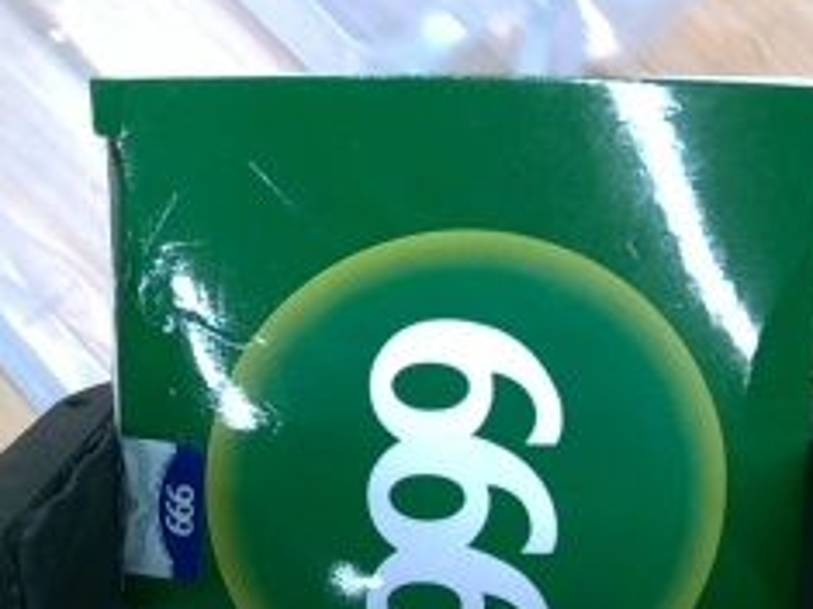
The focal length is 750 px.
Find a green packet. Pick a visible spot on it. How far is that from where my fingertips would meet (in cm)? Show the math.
Where the fingertips would meet: at (431, 413), depth ~ 11.2 cm
Green packet: at (468, 278), depth ~ 7.7 cm
Forward = object depth - fingertip depth = 7.7 - 11.2 = -3.5 cm
Right of the fingertips ~ 0.1 cm
Down from the fingertips ~ -1.6 cm
Straight-line distance = sqrt(forward**2 + right**2 + down**2) = sqrt((-3.5)**2 + 0.1**2 + (-1.6)**2) = 3.8 cm
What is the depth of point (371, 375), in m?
0.079
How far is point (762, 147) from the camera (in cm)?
7.5
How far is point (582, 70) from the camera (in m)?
0.321
